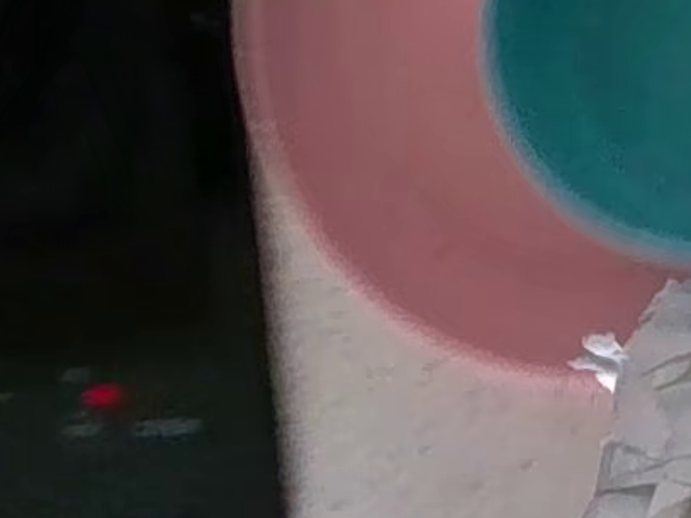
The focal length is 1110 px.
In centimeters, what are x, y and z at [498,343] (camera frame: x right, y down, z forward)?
(4.5, 2.5, 32.5)

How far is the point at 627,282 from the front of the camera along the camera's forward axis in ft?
1.042

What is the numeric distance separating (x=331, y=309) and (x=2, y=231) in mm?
118

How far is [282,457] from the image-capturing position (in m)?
0.381

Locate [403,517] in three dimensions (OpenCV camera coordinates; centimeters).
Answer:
(2.0, 8.5, 36.4)

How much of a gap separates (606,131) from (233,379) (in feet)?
0.495

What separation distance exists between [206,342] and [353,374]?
0.051m

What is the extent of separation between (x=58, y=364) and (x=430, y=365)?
5.17 inches

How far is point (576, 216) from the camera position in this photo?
0.984 feet

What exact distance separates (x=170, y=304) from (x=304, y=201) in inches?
2.72

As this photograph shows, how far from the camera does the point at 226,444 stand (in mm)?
384

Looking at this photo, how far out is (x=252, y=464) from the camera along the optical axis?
38.0cm

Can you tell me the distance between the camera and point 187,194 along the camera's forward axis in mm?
385

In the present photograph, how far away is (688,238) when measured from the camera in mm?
294

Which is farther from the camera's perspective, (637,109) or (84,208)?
(84,208)

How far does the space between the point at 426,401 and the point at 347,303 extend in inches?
1.61

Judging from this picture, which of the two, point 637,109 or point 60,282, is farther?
point 60,282

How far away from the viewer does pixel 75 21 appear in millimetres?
395

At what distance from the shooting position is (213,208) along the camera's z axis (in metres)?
0.381

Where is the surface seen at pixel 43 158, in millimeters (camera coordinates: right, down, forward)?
(-94, -32, 404)
